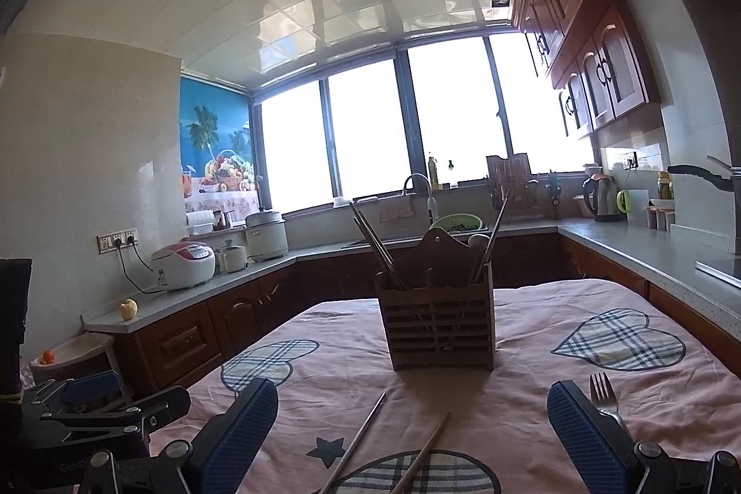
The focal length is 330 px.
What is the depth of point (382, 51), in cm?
186.5
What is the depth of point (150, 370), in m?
0.773
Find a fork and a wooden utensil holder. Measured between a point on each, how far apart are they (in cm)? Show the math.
Fork: pixel (604, 398), depth ≈ 26.9 cm
Wooden utensil holder: pixel (434, 327), depth ≈ 39.1 cm
Difference in the image plane ≈ 17.6 cm
Depth difference = 39.1 − 26.9 = 12.2 cm
Total distance = √(difference in the image plane² + depth difference²) = √(17.6² + 12.2²) = 21.4 cm
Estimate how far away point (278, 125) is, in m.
2.178
